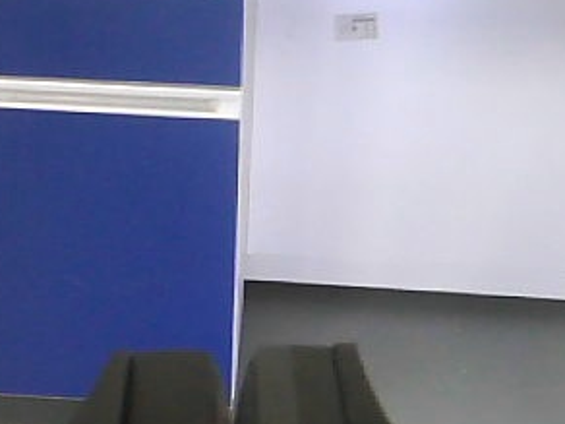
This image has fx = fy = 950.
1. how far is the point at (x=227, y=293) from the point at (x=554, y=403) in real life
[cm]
50.7 cm.
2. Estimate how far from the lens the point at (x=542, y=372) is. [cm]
137.6 cm.
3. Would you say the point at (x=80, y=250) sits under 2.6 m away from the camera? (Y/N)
Y.
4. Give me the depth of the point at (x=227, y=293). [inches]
44.1 in.
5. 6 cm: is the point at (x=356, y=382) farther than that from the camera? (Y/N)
Y.
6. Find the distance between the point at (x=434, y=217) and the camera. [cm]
145.7 cm.
